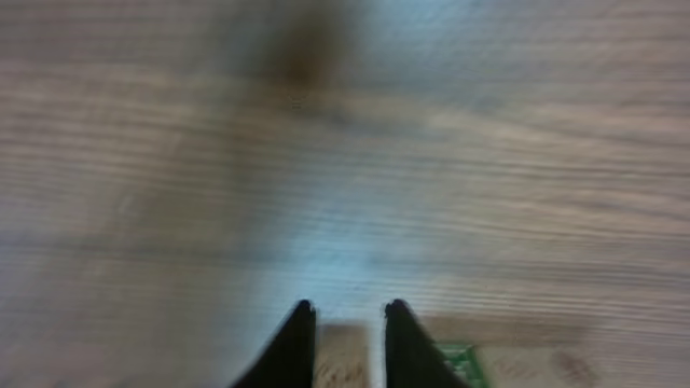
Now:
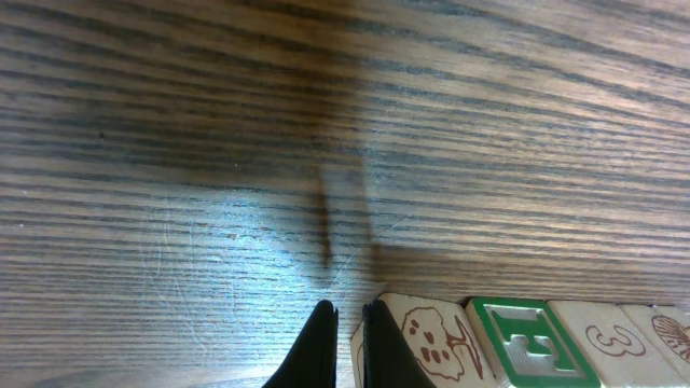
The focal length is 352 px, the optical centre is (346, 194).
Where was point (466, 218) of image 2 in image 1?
[430, 284]
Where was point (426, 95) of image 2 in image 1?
[396, 225]
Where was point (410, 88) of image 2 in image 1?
[388, 223]
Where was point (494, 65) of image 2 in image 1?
[426, 211]
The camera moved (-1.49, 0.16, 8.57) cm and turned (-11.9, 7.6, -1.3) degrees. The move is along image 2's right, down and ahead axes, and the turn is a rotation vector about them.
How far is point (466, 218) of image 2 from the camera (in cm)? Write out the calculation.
In image 1: (430, 284)
Lens distortion: small
Without the rotation = (430, 284) rotated by (11.9, -7.6, 1.3) degrees = (379, 209)
Shift in x = 379 - 466 = -87 px
Pixels from centre = 379 - 346 = 33 px
Depth = (focal length * move right - pixels from centre * move ahead) / shift = (352 * (-1.49) - 33 * 8.57) / (-87) = (-524.48 - 282.81) / (-87) = -807.29 / (-87) = 9.3 cm
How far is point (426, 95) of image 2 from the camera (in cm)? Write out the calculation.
In image 1: (396, 225)
Lens distortion: small
Without the rotation = (396, 225) rotated by (11.9, -7.6, 1.3) degrees = (349, 152)
Shift in x = 349 - 426 = -77 px
Pixels from centre = 349 - 346 = 3 px
Depth = (focal length * move right - pixels from centre * move ahead) / shift = (352 * (-1.49) - 3 * 8.57) / (-77) = (-524.48 - 25.71) / (-77) = -550.19 / (-77) = 7.1 cm
